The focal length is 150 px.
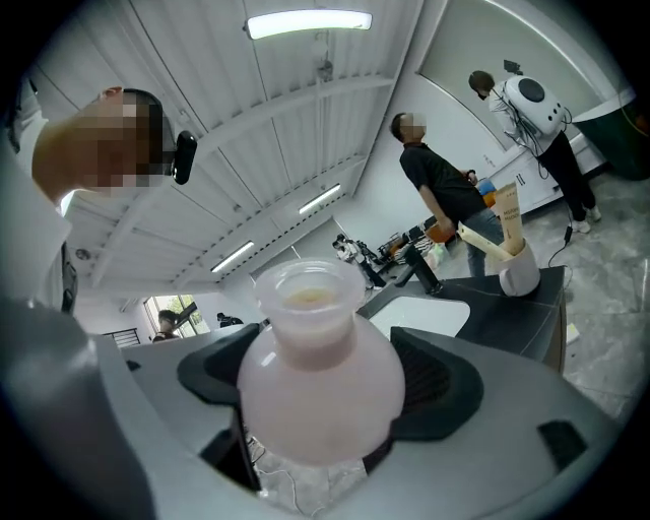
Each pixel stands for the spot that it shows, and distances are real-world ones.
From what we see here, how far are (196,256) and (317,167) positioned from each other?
124.45 inches

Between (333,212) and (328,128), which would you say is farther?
(333,212)

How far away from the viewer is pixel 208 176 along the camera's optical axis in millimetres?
1574

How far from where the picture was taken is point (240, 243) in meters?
3.549

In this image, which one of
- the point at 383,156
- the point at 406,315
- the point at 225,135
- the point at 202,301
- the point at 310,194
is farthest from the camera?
the point at 202,301

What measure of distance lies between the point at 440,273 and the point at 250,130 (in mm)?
3169

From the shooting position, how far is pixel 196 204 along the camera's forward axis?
1.776 meters

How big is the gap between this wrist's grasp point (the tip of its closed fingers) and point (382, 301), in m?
0.739

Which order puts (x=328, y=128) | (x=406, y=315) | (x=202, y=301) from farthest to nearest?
(x=202, y=301)
(x=328, y=128)
(x=406, y=315)

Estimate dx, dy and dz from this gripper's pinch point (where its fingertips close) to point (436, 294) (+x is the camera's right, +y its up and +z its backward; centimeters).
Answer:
(38.0, -7.9, -32.9)

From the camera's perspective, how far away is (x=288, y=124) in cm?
166.2

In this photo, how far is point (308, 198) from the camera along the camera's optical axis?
3.813 meters

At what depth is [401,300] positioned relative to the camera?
2.056 ft

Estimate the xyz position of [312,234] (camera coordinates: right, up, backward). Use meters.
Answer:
(-0.398, 0.681, -5.077)

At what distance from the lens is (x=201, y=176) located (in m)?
1.498

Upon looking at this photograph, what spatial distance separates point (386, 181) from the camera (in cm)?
340.4

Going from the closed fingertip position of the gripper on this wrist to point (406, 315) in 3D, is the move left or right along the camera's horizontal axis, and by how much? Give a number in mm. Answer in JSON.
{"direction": "right", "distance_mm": 334}

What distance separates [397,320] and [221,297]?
5.636 m

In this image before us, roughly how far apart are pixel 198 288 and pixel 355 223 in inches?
206.36

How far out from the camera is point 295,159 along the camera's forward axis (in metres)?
2.345

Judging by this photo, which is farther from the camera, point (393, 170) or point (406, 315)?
point (393, 170)

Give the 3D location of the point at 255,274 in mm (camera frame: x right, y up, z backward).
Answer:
(-2268, -672, -4781)

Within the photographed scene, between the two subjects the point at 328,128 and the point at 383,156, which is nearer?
the point at 328,128

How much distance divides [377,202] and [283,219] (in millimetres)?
2724

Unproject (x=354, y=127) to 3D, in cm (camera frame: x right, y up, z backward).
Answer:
(58.0, 239.3, -237.0)

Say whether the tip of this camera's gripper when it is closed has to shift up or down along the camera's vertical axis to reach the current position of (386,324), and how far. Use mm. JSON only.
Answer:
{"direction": "down", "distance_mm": 245}

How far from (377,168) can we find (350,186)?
1332 millimetres
